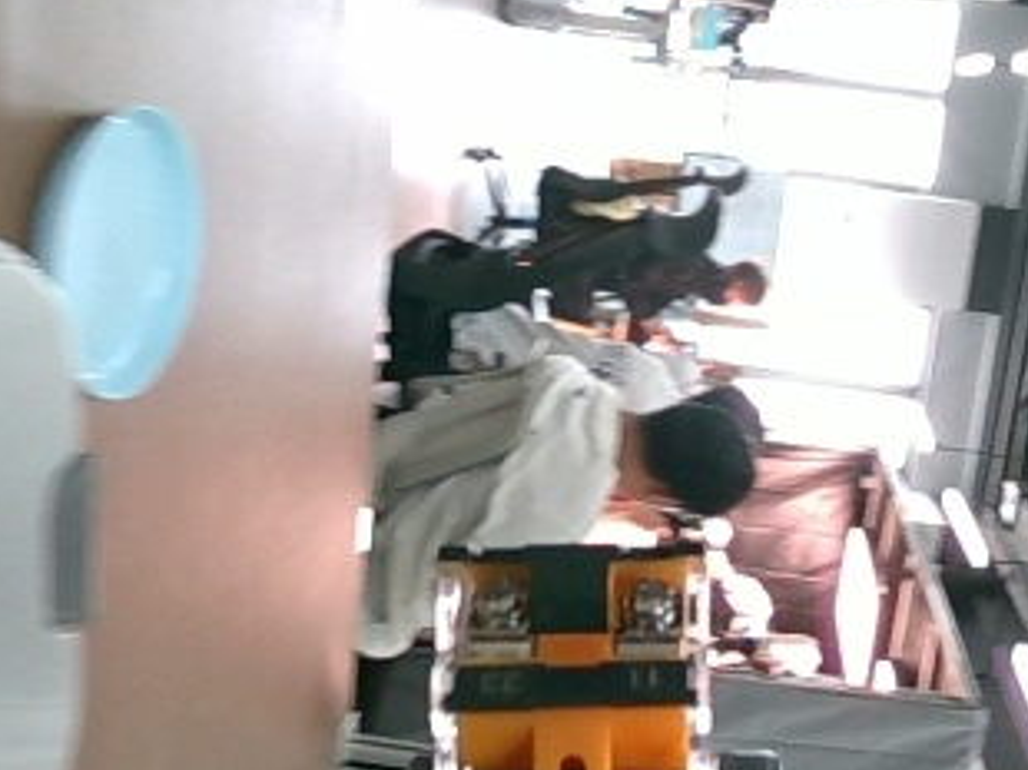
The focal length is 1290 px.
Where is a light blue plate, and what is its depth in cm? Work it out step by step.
Position in the image: (121, 214)
Endpoints: (119, 111), (119, 396)
Size in the image = 396 - 111 = 285 px
True size: about 16.9 cm
Depth = focal length * true size / size in the image = 1290 * 16.9 / 285 = 76.5 cm
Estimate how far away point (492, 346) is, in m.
2.594
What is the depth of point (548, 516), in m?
2.074
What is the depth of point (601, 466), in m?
2.143
